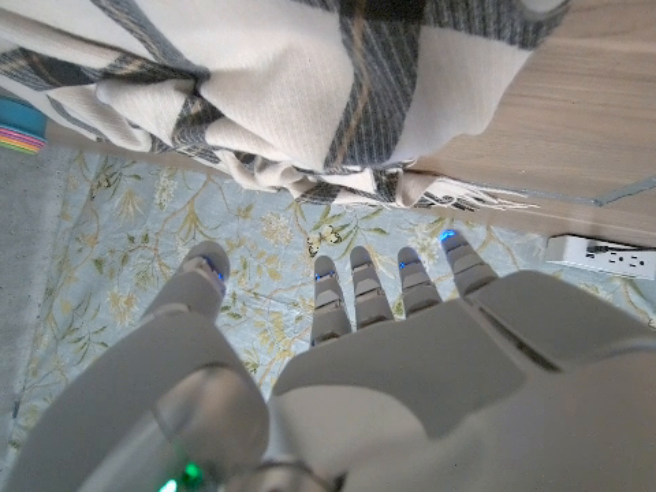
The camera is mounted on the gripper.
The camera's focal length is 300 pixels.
Find the depth of the spot at pixel x=231, y=312.
roughly 75.8 cm

Find the depth of the spot at pixel x=257, y=279.
roughly 74.6 cm

Find the depth of the spot at pixel x=604, y=185.
roughly 28.6 cm

Find the depth of the spot at pixel x=600, y=111.
roughly 17.9 cm

Find the depth of the spot at pixel x=558, y=89.
roughly 17.0 cm

Find the depth of the spot at pixel x=576, y=182.
roughly 29.6 cm

In this picture, how far from the camera is the spot at pixel x=649, y=302?
roughly 53.7 cm

